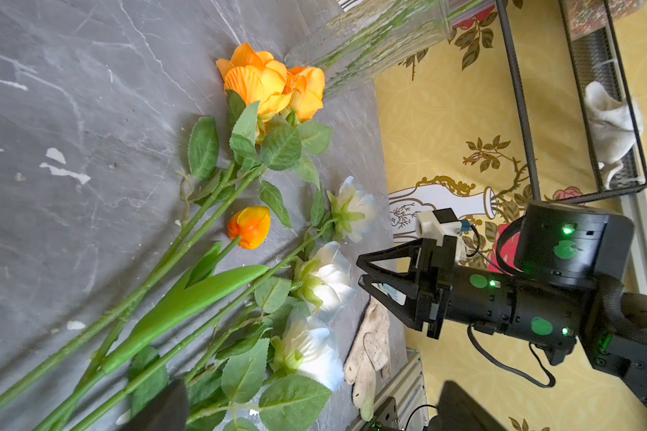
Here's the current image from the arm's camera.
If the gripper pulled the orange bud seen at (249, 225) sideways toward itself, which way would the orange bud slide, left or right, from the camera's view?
Right.

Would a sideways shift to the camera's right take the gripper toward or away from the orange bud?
Away from.

